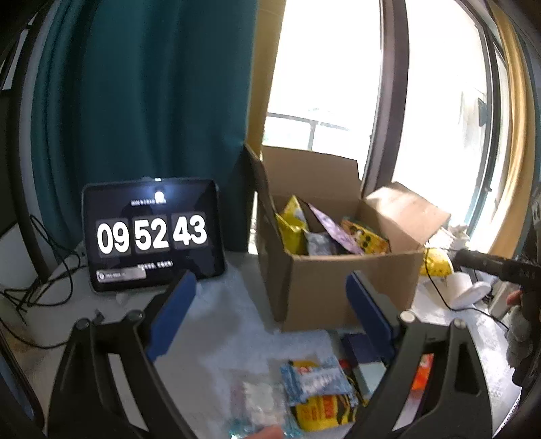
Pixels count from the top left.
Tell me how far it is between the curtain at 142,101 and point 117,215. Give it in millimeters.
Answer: 190mm.
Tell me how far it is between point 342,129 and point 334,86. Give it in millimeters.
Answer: 441mm.
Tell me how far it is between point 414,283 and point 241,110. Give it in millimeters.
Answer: 420mm.
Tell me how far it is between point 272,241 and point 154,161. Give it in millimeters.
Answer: 245mm.
